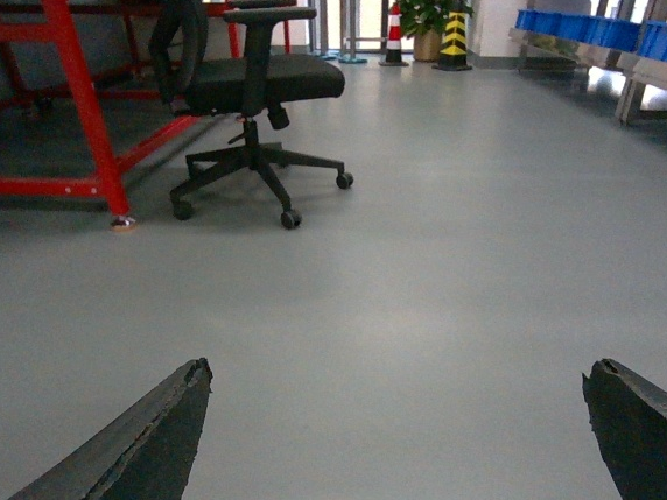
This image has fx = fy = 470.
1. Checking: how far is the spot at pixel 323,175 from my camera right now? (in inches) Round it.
75 in
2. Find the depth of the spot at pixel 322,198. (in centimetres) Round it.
169 cm
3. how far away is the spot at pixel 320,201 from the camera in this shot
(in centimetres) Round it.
167 cm
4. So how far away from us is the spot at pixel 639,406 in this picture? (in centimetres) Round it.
8 cm
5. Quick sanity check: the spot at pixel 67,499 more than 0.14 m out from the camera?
no
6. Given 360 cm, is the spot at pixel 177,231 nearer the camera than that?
yes
